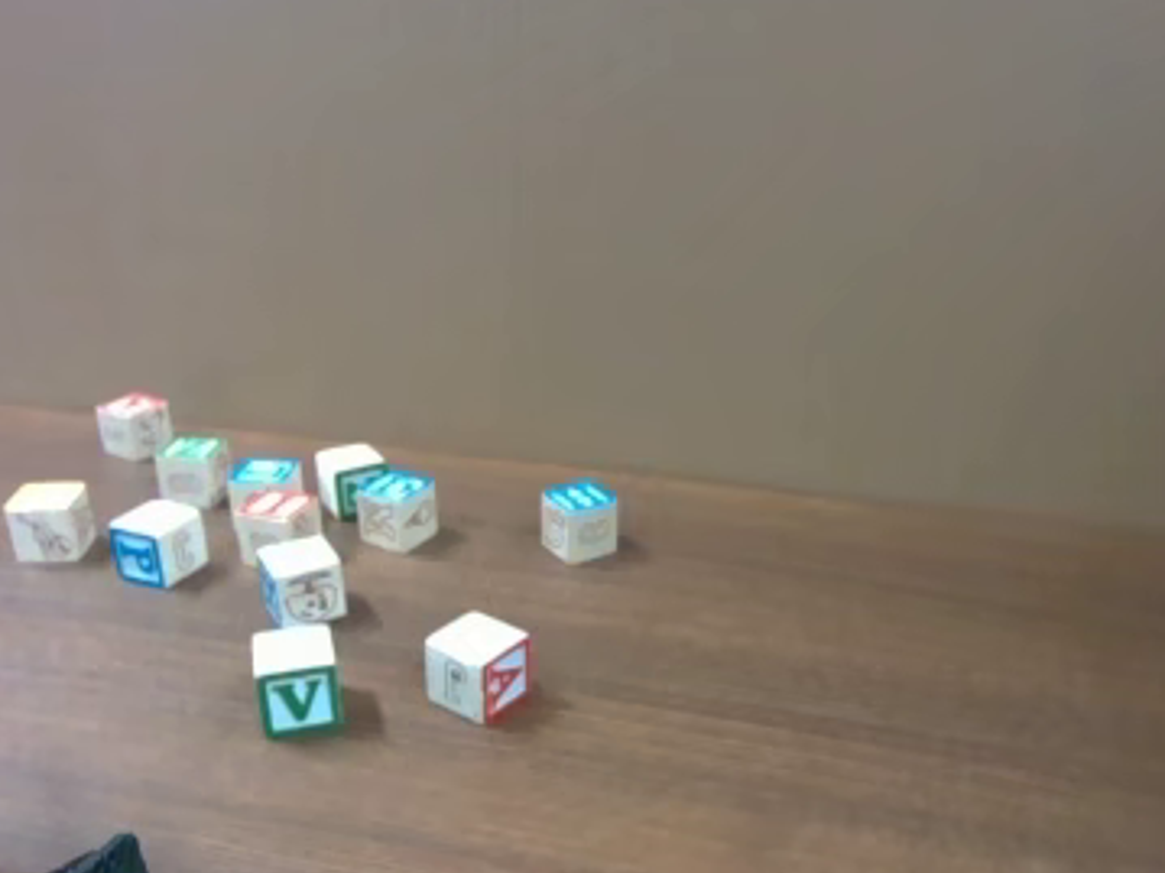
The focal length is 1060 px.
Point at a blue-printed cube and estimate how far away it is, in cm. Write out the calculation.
Location: (579, 504)
Endpoints: (579, 481), (579, 563)
Span in pixels = 563 − 481 = 82 px
True span ≈ 4.1 cm
Depth = focal length × true span / span in pixels = 1060 × 4.1 / 82 = 53.0 cm
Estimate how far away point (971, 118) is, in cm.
51.4
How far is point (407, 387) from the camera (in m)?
0.64
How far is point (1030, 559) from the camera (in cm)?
55.0
